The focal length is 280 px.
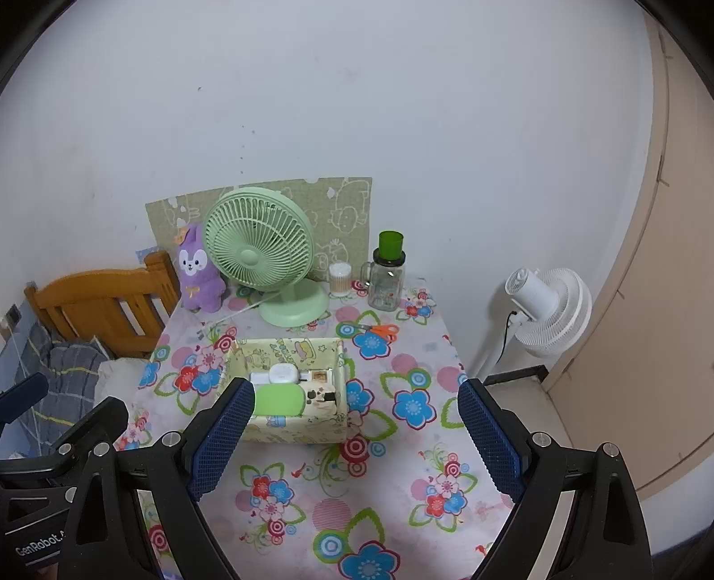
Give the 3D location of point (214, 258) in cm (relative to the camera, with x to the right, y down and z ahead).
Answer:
(-28.4, -6.7, 49.8)

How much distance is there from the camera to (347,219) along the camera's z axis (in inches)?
26.54

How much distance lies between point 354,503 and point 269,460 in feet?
0.505

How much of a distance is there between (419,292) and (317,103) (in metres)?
0.537

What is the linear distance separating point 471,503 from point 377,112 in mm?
765

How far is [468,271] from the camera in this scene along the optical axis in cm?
80.9

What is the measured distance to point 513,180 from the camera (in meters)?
0.633

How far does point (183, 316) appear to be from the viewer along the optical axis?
636 mm

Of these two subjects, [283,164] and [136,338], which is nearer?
[283,164]

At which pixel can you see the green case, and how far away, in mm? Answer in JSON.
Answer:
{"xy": [279, 401], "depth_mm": 404}

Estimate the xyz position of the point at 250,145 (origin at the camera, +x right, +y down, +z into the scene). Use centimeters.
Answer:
(-23.7, -32.9, 53.1)

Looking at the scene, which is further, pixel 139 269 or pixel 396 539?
pixel 139 269

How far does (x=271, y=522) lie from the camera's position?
28.5cm

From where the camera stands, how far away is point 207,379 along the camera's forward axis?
490mm

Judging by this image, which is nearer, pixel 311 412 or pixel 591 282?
pixel 311 412

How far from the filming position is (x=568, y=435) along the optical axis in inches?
39.22

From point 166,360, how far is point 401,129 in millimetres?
756

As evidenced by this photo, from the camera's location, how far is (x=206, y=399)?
0.453 metres
